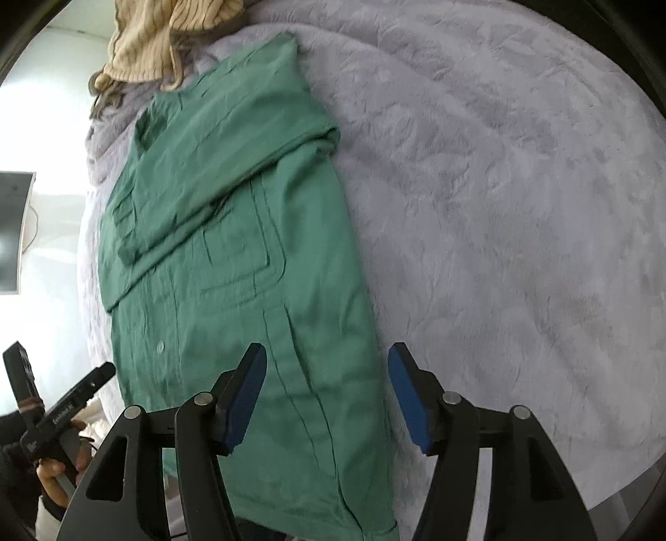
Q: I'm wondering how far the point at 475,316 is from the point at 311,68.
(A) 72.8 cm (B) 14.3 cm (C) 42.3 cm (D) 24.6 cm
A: D
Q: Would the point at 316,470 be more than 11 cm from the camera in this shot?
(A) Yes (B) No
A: A
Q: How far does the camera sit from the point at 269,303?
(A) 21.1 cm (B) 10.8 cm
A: A
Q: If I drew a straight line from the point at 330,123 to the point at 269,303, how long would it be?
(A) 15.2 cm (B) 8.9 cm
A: A
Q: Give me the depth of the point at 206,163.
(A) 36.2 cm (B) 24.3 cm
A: B
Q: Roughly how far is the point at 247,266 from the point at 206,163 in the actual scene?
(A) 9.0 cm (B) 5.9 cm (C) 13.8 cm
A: C
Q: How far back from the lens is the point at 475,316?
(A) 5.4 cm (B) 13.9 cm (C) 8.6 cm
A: B
